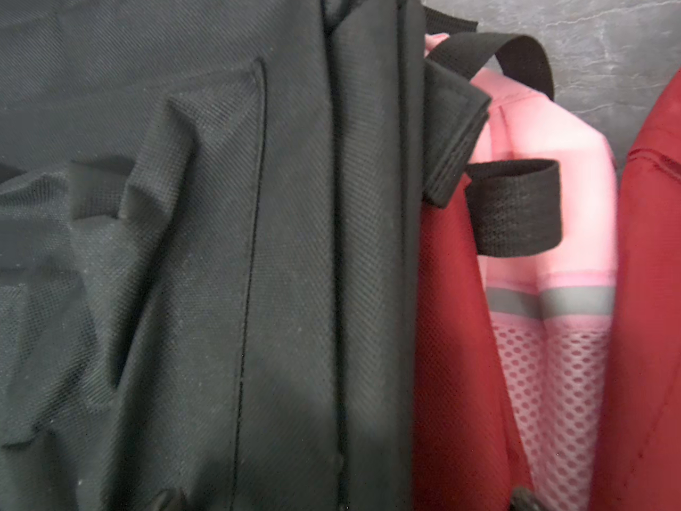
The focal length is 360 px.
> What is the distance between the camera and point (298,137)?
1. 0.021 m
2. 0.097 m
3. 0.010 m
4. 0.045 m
2
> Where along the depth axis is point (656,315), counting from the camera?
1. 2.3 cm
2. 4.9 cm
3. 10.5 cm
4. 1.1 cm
3
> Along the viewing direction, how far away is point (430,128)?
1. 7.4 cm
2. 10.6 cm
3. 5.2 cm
2
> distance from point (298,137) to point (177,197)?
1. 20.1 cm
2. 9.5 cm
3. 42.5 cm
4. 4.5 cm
4
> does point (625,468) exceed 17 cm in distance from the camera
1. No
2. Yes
1
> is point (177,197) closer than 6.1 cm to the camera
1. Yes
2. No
2
